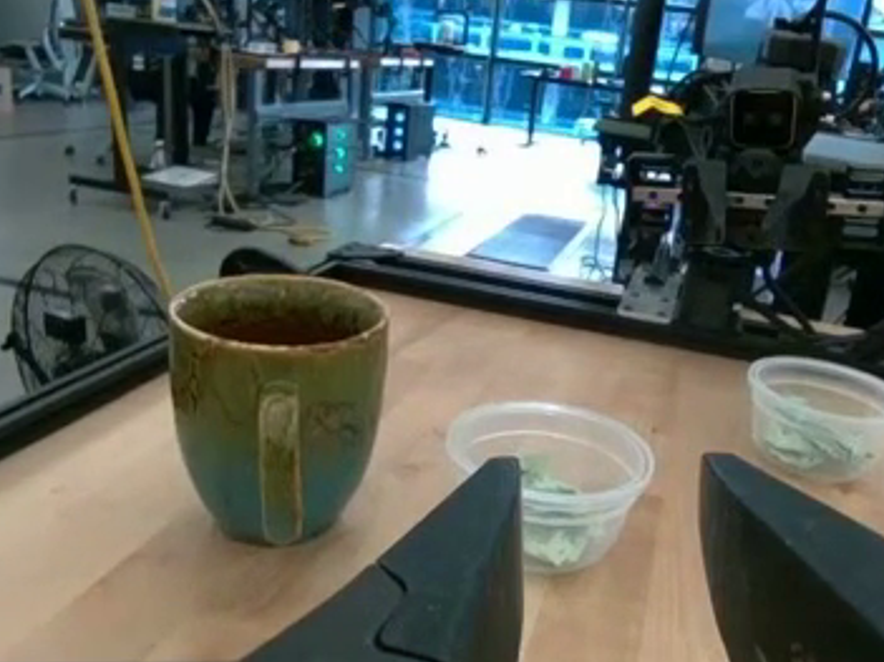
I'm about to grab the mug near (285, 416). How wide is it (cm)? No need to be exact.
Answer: 9 centimeters
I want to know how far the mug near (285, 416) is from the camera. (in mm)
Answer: 342 millimeters
